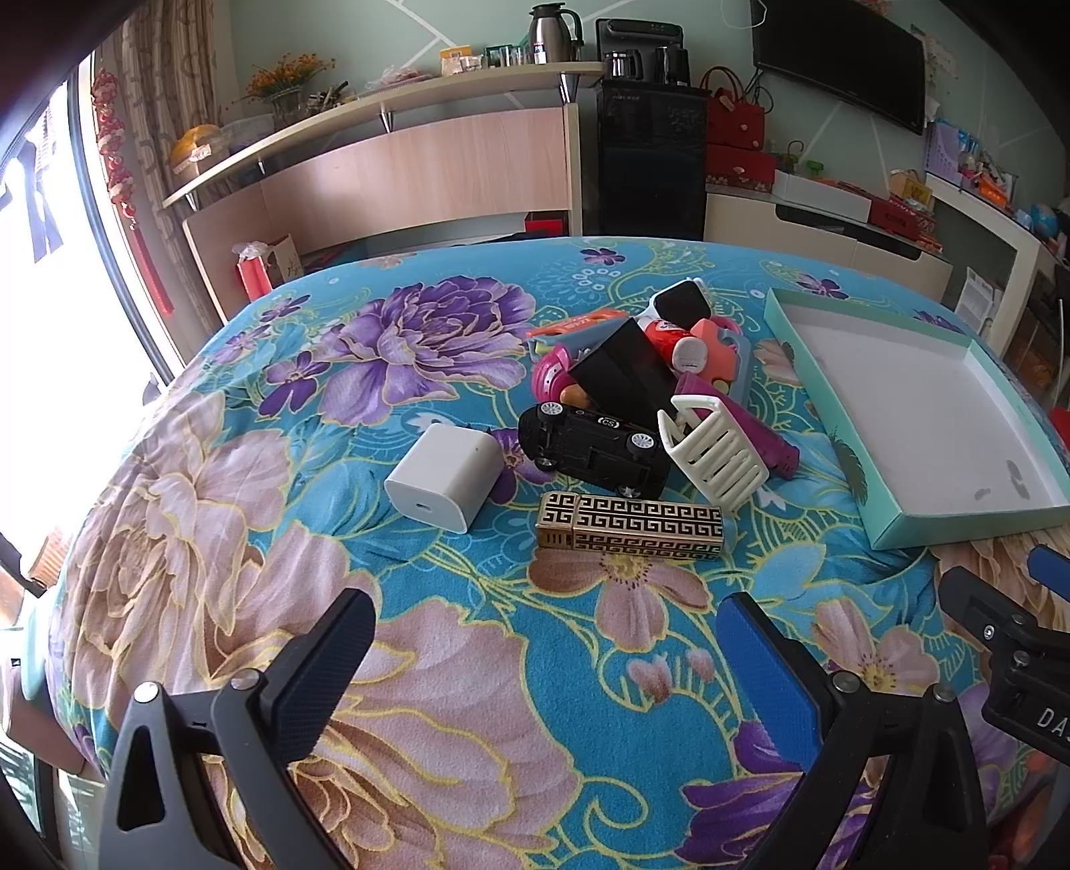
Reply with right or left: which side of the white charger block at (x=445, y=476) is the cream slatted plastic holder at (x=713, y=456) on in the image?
right

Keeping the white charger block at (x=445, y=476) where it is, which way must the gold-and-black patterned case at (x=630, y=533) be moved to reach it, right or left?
left

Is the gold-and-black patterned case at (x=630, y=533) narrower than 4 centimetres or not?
Yes.

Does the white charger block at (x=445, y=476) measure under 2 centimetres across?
No.

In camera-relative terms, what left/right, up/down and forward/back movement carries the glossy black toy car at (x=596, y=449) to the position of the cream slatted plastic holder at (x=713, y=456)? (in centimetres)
right: 4.6, down: 0.3, back: 2.3

